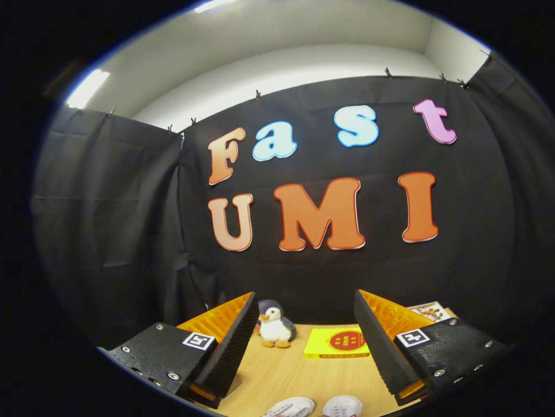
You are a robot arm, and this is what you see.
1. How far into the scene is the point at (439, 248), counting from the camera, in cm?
51.4 cm
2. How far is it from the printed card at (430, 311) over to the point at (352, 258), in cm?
40.1 cm
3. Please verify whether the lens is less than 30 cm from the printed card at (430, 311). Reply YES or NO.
NO
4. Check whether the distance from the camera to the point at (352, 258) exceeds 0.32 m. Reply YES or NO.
YES
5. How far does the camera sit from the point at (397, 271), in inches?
23.2 in
